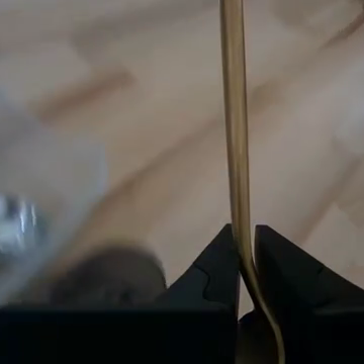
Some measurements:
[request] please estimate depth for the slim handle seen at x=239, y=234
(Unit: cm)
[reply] Around 9.1 cm.
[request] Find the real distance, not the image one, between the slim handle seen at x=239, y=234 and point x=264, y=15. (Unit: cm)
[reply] Around 42.3 cm.
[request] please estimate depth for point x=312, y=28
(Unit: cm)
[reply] Around 45.8 cm.
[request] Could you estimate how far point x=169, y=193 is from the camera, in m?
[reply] Around 0.277 m.
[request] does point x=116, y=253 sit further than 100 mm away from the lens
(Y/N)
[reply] Y.
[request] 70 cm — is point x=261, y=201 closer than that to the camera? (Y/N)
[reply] Y.
